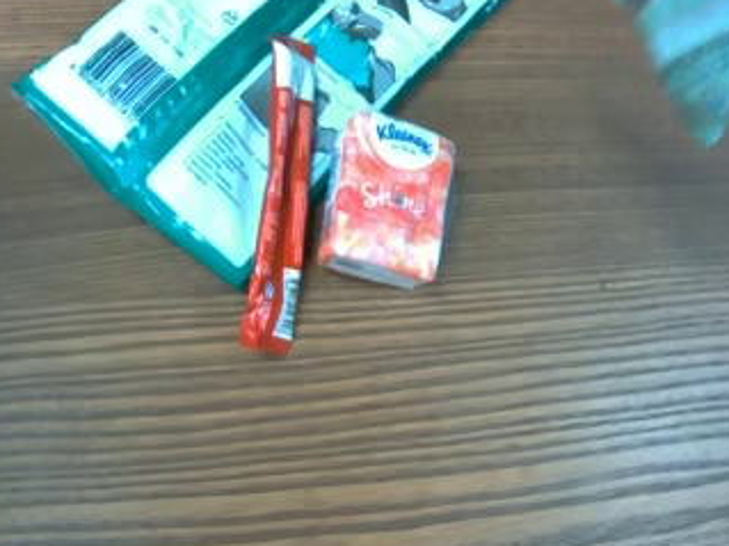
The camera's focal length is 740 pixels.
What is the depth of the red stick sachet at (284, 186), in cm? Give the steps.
Physical size: about 14.9 cm
Opposite edges: (266, 351), (301, 44)
Apparent size = sqrt((301 - 266)^2 + (351 - 44)^2) = 309 px
Depth = focal length * physical size / apparent size = 740 * 14.9 / 309 = 35.7 cm
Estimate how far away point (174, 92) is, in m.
0.35
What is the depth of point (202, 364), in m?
0.35
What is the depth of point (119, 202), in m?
0.35
